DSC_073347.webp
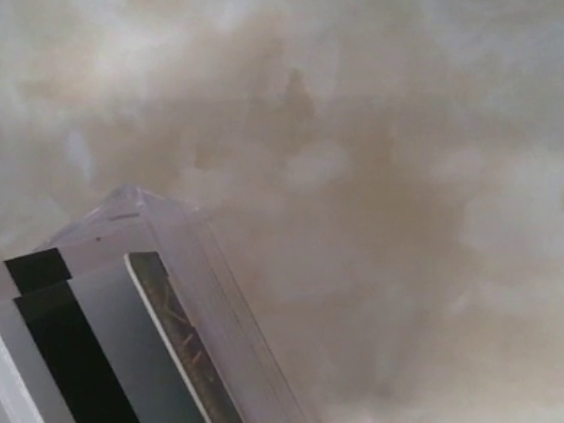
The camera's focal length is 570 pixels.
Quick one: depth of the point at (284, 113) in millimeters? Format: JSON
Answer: {"answer_mm": 164}
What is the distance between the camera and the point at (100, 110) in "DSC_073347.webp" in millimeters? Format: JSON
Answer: {"answer_mm": 183}
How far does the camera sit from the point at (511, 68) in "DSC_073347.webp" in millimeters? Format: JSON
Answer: {"answer_mm": 145}
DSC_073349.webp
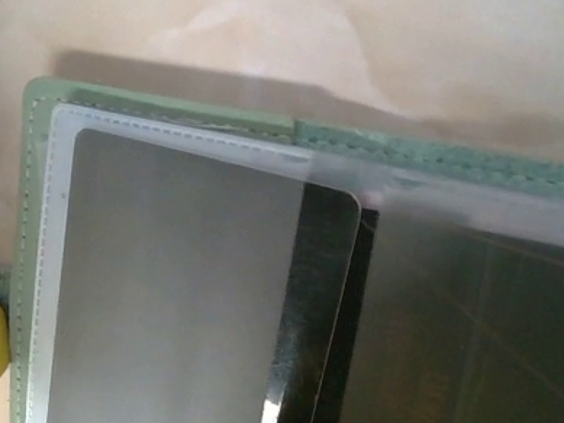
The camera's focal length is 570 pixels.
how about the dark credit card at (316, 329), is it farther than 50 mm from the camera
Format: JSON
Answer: {"answer": true}
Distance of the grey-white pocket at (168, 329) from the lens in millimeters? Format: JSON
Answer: {"answer_mm": 103}
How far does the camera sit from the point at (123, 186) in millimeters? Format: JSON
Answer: {"answer_mm": 104}
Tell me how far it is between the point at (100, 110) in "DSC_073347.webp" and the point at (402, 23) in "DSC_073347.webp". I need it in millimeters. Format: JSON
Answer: {"answer_mm": 95}
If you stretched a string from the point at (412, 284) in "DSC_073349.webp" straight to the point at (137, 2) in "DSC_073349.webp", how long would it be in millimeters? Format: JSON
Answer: {"answer_mm": 73}
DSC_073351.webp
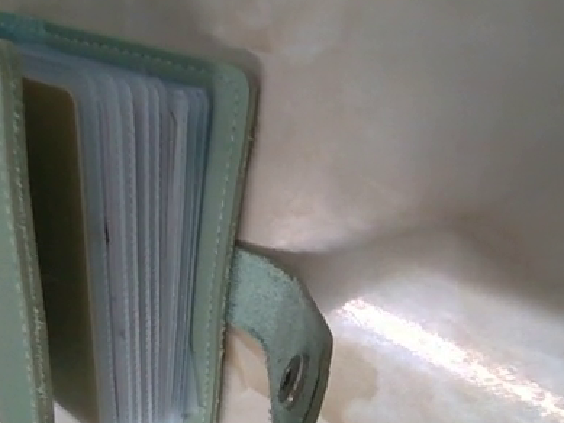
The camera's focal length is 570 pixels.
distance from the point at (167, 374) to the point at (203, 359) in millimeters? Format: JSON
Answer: {"answer_mm": 10}
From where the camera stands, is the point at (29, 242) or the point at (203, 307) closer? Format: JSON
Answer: {"answer": "point at (29, 242)"}
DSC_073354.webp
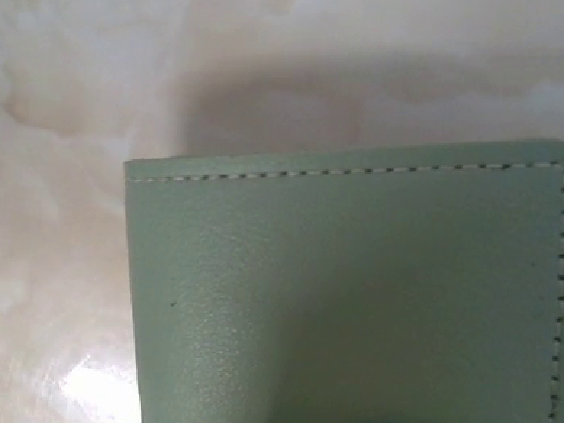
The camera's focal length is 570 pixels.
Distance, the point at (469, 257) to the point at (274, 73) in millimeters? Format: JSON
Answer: {"answer_mm": 49}
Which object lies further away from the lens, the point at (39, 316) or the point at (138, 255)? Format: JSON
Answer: {"answer": "point at (39, 316)"}
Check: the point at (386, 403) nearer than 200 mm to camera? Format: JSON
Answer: {"answer": true}
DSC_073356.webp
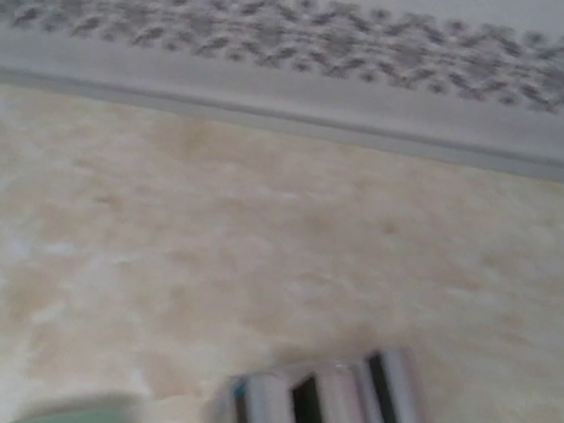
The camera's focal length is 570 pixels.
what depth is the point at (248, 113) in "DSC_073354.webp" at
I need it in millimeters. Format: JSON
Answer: {"answer_mm": 108}
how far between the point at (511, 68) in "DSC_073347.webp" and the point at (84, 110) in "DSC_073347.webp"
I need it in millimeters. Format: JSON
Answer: {"answer_mm": 126}
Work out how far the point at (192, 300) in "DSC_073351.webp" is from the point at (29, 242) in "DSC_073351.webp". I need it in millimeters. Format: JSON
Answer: {"answer_mm": 48}
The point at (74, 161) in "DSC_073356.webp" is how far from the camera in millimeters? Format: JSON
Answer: {"answer_mm": 490}
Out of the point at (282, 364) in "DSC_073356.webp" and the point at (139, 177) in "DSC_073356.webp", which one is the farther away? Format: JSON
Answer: {"answer": "point at (139, 177) in \"DSC_073356.webp\""}
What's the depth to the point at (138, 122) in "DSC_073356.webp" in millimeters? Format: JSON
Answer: {"answer_mm": 522}
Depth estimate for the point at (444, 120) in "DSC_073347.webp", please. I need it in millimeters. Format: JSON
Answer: {"answer_mm": 151}
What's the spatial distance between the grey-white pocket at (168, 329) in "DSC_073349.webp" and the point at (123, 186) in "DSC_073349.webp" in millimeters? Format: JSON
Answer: {"answer_mm": 27}
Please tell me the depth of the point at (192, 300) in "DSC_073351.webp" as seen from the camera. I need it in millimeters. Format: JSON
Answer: {"answer_mm": 135}
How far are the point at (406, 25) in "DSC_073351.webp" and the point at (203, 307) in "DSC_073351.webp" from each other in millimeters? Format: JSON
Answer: {"answer_mm": 76}
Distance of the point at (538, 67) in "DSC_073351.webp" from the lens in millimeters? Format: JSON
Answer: {"answer_mm": 95}
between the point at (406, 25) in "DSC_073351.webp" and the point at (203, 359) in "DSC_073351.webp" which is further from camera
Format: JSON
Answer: {"answer": "point at (203, 359) in \"DSC_073351.webp\""}
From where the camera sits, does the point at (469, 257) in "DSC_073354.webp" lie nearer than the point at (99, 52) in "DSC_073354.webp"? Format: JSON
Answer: {"answer": true}
